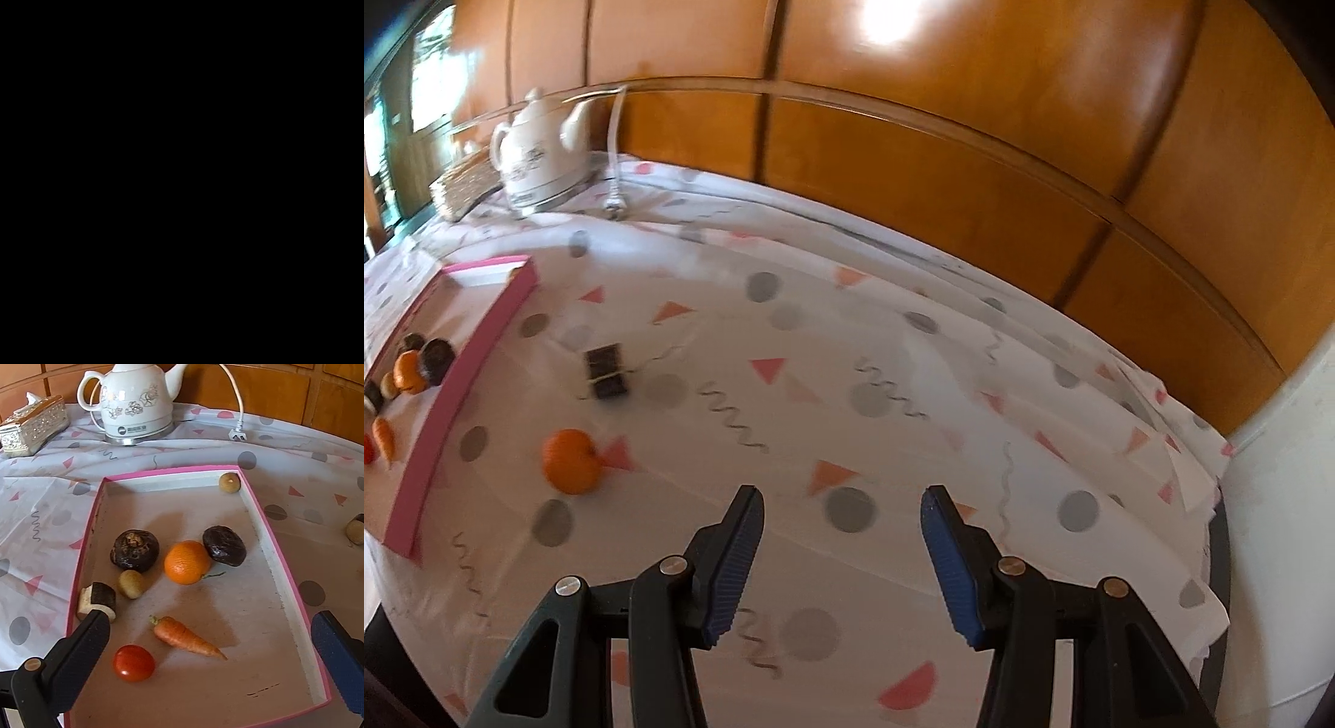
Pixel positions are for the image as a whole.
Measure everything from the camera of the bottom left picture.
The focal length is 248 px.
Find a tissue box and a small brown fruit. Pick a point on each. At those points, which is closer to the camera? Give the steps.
Tissue box: at (33, 426), depth: about 41.5 cm
Small brown fruit: at (131, 583), depth: about 20.2 cm
Comparison: 20.2 < 41.5
Closer to the camera: small brown fruit
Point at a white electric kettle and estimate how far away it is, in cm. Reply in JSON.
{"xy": [136, 397], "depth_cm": 37.7}
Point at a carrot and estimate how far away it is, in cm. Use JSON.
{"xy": [187, 638], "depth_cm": 17.7}
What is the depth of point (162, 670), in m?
0.172
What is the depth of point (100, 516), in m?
0.276
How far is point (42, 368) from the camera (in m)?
0.494
